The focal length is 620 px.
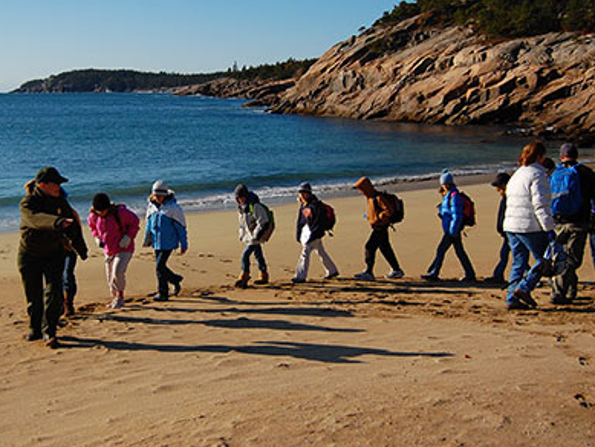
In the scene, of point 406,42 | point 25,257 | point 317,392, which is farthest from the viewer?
point 406,42

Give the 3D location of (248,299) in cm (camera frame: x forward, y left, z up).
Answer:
(894, 72, -109)

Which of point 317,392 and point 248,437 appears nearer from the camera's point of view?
point 248,437

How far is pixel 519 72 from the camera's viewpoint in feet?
176

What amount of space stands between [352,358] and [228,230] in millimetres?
9701

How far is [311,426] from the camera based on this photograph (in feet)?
14.2

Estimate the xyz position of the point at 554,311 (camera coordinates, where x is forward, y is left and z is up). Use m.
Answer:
(7.88, -3.04, -1.04)

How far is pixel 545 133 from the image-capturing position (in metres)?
45.2

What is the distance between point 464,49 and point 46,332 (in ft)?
197

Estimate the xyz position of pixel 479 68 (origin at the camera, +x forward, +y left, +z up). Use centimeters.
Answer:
(5657, -1591, 1376)

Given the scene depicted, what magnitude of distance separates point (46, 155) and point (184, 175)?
44.2 feet

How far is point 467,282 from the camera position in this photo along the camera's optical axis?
10092mm

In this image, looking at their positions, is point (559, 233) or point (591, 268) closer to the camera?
point (559, 233)

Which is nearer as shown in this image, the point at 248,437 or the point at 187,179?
the point at 248,437

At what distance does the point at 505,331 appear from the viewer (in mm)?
6964

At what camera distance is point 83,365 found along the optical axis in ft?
20.0

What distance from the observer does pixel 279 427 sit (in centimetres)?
433

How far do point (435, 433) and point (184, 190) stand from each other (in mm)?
22407

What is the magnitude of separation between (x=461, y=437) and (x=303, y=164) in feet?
99.7

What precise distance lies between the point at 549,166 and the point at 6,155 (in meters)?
36.8

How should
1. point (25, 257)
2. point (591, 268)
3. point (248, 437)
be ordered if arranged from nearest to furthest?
point (248, 437), point (25, 257), point (591, 268)

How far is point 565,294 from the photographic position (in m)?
8.23

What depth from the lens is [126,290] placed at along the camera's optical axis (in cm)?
996
